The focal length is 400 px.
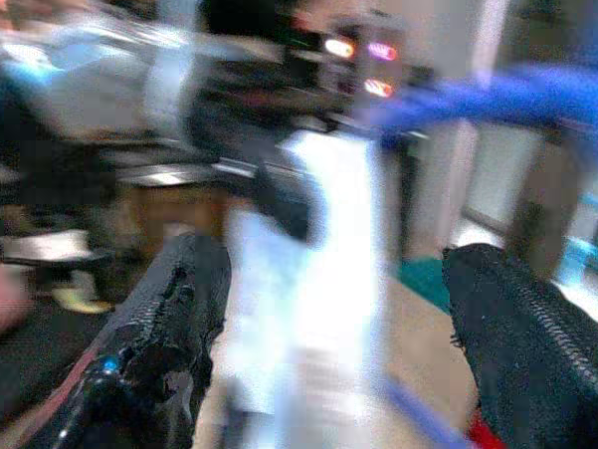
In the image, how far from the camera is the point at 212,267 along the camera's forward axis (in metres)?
0.091

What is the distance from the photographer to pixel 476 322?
8.2 cm

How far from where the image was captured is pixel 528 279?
75 mm

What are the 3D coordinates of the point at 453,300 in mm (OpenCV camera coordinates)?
(36, 18, 94)

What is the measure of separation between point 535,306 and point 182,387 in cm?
6.1

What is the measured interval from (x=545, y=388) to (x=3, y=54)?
0.245 metres

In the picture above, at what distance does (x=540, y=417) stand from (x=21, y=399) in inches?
39.51

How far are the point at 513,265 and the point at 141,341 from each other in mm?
72

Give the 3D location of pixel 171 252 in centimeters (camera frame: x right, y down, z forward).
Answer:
(-2.7, 0.6, 8.4)

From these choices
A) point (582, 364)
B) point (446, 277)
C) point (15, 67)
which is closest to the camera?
point (582, 364)

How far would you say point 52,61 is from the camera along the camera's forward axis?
0.623 ft

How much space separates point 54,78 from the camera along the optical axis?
0.626 ft

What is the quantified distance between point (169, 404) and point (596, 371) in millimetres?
63

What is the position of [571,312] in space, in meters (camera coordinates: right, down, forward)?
(0.045, 0.015, 0.065)

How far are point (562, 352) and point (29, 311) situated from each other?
3.596 feet

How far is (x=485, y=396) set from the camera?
0.248ft

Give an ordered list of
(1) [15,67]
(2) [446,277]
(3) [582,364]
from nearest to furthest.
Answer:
(3) [582,364] → (2) [446,277] → (1) [15,67]

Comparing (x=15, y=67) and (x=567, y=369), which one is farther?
(x=15, y=67)

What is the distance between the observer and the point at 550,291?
7.0 centimetres

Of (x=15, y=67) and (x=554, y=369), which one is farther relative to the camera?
(x=15, y=67)

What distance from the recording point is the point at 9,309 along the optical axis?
884 mm

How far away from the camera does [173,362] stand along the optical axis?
0.065 m
